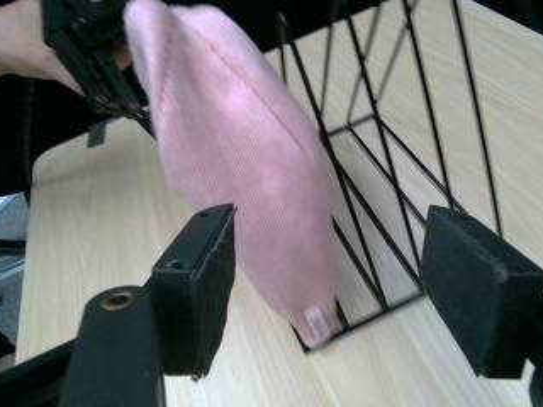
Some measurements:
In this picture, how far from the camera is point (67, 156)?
47.4 centimetres

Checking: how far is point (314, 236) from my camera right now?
19.2 centimetres

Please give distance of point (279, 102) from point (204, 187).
5.2 centimetres

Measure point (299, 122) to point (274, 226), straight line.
5.2 centimetres

